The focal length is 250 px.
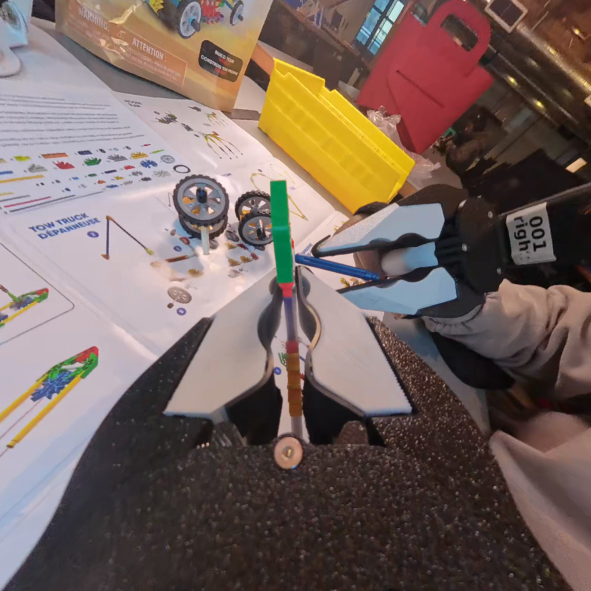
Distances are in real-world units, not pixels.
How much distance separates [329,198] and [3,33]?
1.380ft

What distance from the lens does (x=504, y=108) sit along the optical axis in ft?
15.28

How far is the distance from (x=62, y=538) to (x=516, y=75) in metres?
7.16

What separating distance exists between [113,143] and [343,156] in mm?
327

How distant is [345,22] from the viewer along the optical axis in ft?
12.08

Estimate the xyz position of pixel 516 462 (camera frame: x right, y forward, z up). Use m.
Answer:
(0.205, 0.232, -0.154)

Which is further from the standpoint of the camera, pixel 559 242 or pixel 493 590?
pixel 559 242

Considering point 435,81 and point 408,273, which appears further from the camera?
point 435,81

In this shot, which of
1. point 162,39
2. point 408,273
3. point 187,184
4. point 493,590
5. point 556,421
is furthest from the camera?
point 162,39

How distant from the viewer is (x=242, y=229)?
0.831 feet

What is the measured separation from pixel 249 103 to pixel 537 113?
6.71 meters

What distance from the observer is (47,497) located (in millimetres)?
110

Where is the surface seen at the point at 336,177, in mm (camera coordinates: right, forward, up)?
(73, 449, 214)

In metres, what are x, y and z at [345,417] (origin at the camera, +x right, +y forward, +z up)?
(0.013, 0.067, -0.033)

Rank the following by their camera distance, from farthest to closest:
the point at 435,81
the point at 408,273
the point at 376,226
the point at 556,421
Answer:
1. the point at 435,81
2. the point at 556,421
3. the point at 408,273
4. the point at 376,226

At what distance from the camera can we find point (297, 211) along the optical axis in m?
0.37

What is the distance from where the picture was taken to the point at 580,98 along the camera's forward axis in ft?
13.79

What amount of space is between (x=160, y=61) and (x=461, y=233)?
448 millimetres

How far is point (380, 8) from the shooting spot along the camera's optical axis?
385.5cm

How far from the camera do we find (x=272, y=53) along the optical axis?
0.63 meters

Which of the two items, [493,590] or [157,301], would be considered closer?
[493,590]

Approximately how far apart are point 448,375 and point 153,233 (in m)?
0.38

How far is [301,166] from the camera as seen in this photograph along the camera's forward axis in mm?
472
